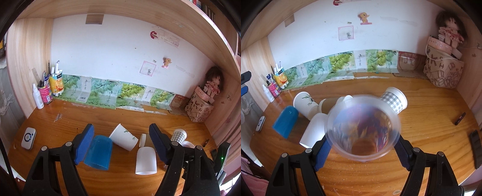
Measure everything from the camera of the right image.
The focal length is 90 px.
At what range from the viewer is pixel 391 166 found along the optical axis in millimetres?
158

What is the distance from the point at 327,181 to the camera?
5.54 inches

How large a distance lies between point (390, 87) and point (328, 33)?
385 mm

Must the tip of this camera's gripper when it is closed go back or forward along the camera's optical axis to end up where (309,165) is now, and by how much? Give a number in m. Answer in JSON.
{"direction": "back", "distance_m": 0.078}

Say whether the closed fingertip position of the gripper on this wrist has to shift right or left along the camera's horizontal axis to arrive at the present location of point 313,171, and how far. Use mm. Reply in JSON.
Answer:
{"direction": "left", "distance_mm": 35}

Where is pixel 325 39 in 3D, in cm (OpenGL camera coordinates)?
(-18.1, 32.0, -33.7)

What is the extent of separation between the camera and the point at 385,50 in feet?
1.216

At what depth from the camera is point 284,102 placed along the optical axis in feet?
1.144

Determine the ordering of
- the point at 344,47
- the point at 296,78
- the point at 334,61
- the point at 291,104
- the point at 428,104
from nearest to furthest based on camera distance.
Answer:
1. the point at 428,104
2. the point at 291,104
3. the point at 344,47
4. the point at 334,61
5. the point at 296,78

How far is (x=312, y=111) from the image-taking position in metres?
0.229

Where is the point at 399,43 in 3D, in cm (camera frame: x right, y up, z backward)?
(17.1, 29.4, -33.5)

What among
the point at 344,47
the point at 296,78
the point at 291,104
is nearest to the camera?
the point at 291,104

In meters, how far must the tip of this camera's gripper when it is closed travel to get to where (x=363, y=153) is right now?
0.072

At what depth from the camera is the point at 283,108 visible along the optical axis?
31.7 centimetres

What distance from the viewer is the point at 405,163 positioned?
0.065 meters

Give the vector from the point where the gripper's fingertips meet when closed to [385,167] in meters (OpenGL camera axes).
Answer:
(0.046, -0.090, -0.030)

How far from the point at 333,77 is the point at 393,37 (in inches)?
13.25

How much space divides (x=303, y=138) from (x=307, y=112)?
86 millimetres

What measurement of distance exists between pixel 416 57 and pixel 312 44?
1.778ft

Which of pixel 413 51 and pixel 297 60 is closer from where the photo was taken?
pixel 413 51

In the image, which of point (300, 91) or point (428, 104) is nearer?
point (428, 104)

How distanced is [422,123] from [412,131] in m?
0.043

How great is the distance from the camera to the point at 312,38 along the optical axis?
32.0 cm

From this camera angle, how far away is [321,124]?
0.620 ft

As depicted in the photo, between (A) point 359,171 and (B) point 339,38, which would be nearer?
(A) point 359,171

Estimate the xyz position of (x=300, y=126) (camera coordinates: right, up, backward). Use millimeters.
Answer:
(-199, -64, -246)

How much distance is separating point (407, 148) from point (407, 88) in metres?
0.304
